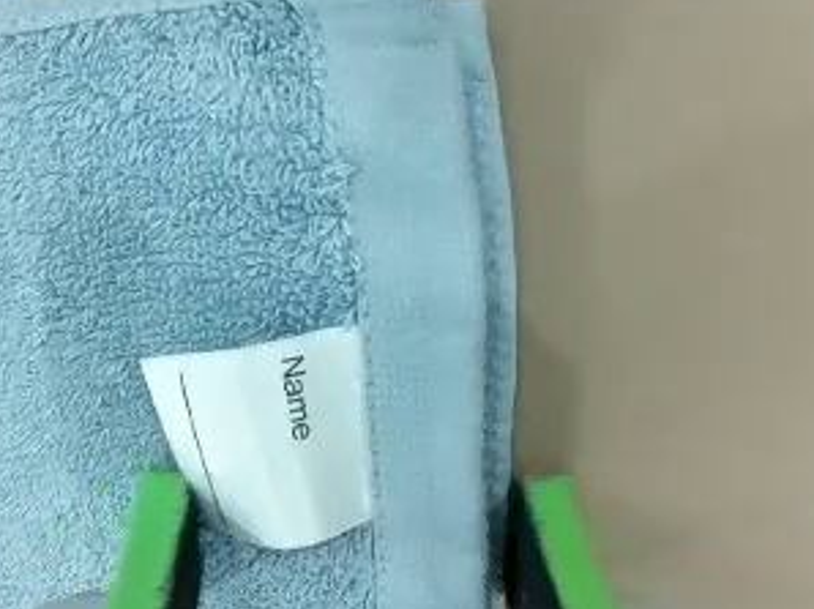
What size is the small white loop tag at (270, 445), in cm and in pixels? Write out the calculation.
True size ~ 2.7 cm
Edges: (177, 460), (365, 430)
Size in the image = sqrt((365 - 177)**2 + (460 - 430)**2) = 190 px
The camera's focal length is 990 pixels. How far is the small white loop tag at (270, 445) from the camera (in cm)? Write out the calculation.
Depth = focal length * true size / size in the image = 990 * 2.7 / 190 = 14.1 cm
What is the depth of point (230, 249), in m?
0.14
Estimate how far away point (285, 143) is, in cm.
13.1
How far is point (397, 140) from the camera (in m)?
0.13
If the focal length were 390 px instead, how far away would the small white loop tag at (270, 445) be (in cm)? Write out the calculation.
Depth = focal length * true size / size in the image = 390 * 2.7 / 190 = 5.5 cm
